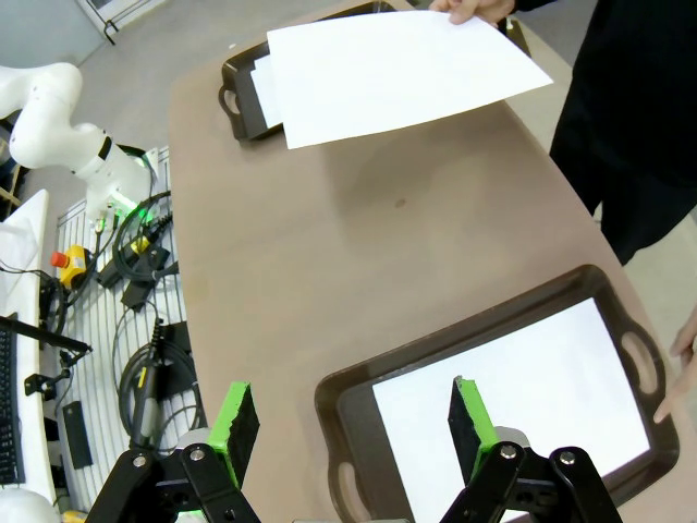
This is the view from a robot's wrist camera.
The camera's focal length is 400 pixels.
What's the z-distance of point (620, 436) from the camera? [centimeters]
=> Maybe 33.1 cm.
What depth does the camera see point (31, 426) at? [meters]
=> Roughly 0.614 m from the viewpoint.
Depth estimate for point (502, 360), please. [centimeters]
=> I'd say 40.2 cm.
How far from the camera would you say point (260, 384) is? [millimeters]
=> Point (260, 384) sits about 459 mm away.
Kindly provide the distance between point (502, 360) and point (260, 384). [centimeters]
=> Looks like 28.1 cm.
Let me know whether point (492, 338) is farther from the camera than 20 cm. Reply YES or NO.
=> YES
